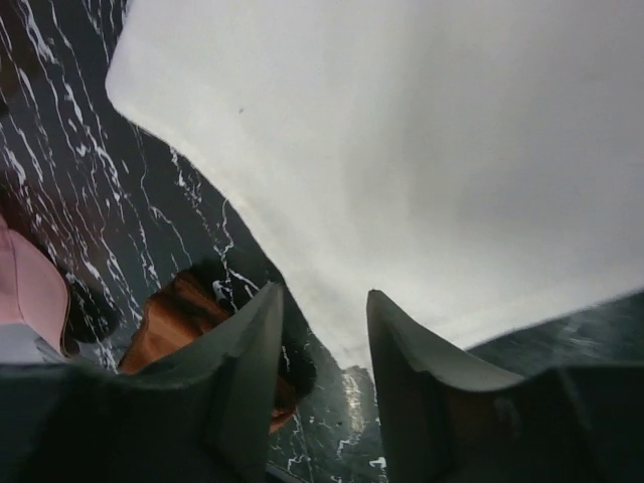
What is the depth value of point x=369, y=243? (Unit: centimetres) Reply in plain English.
The camera is separated from point x=369, y=243 by 20.1 centimetres.
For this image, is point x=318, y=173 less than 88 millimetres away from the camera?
no
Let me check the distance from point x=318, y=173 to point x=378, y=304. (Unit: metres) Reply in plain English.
Point x=318, y=173 and point x=378, y=304 are 0.097 metres apart.
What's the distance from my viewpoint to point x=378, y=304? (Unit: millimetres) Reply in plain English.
Seen from the camera, point x=378, y=304 lies at a depth of 123 millimetres.
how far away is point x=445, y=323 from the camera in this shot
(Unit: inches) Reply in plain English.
From the viewpoint of this photo, point x=445, y=323 is 7.8 inches away.
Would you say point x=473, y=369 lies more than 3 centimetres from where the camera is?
yes
